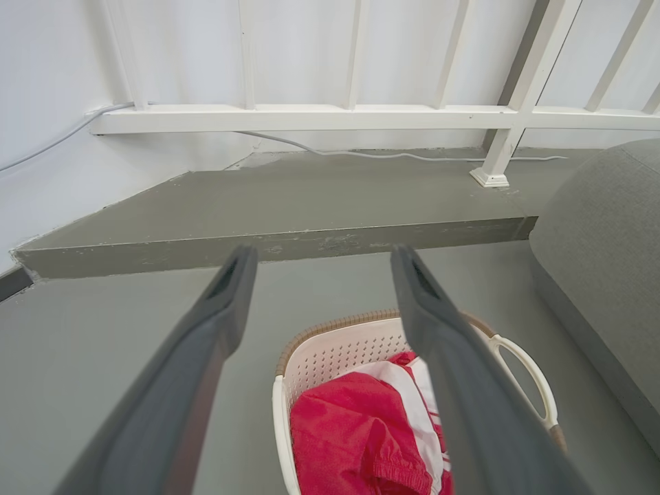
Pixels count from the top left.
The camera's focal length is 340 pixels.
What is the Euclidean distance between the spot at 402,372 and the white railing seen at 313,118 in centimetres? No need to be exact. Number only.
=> 47
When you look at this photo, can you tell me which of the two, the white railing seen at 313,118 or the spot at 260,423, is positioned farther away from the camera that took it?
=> white railing seen at 313,118
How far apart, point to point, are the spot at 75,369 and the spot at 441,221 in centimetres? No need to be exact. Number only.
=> 71
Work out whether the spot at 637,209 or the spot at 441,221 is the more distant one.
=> spot at 441,221
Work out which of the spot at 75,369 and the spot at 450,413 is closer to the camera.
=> spot at 450,413
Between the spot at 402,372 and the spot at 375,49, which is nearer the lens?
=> spot at 402,372
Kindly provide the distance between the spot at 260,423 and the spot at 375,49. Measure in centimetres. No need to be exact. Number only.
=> 85
